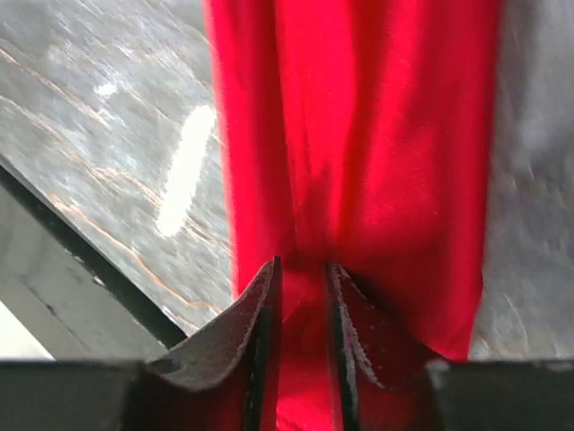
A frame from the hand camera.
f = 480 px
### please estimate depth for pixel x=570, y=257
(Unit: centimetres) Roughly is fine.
11 centimetres

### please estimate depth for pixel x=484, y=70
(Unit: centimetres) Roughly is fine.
10 centimetres

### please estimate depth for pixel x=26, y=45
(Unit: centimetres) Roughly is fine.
20 centimetres

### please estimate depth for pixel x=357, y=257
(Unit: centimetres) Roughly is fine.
14 centimetres

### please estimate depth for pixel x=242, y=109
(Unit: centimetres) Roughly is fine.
14 centimetres

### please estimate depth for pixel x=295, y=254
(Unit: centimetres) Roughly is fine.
15 centimetres

